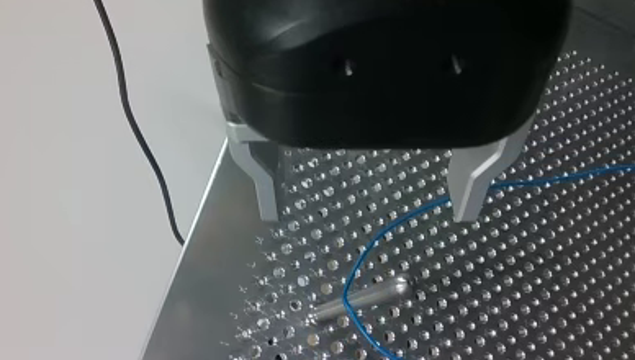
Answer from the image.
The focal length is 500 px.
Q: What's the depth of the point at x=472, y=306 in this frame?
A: Somewhere near 42.4 centimeters.
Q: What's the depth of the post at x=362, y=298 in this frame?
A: Somewhere near 28.2 centimeters.
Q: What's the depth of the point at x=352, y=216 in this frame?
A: Somewhere near 41.9 centimeters.
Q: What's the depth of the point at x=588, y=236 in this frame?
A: Somewhere near 48.5 centimeters.
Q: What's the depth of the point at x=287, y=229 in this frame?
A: Somewhere near 40.0 centimeters.
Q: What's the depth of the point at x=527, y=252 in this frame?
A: Somewhere near 45.8 centimeters.
